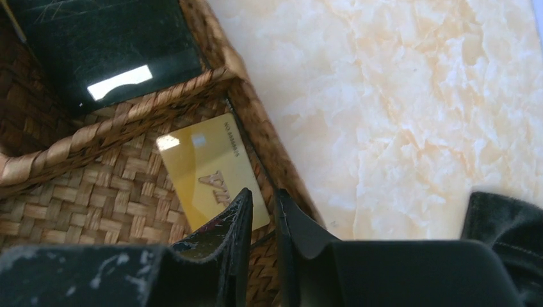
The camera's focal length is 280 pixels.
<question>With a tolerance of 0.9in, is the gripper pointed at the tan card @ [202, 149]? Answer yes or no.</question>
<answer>no</answer>
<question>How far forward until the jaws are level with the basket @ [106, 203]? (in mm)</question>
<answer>Something like 12mm.</answer>
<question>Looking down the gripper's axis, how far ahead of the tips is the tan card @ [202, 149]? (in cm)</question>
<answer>The tan card @ [202, 149] is 4.6cm ahead.</answer>
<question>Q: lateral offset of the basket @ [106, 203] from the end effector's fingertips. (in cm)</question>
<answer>Looks like 10.4cm to the left.</answer>
